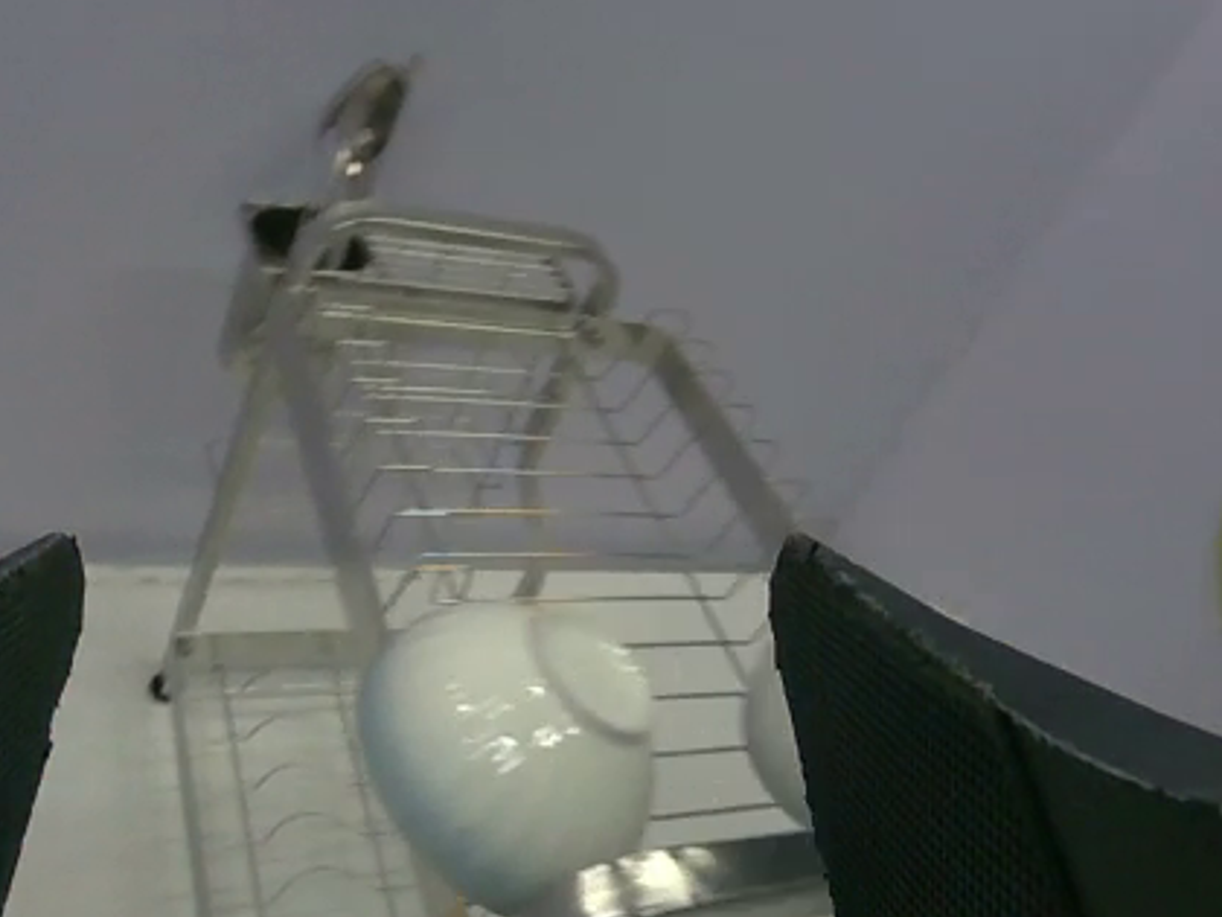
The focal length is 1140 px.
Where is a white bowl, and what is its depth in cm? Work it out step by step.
Location: (504, 714)
Edge pixels: (389, 809), (642, 672)
Apparent span = √((642 - 389)² + (809 - 672)²) = 288 px
Physical span ≈ 10.1 cm
Distance from the camera = focal length × physical span / apparent span = 1140 × 10.1 / 288 = 40.0 cm
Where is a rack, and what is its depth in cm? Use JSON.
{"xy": [615, 449], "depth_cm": 101.4}
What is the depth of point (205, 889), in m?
0.66
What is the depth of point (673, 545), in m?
1.13
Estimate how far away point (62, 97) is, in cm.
65.2
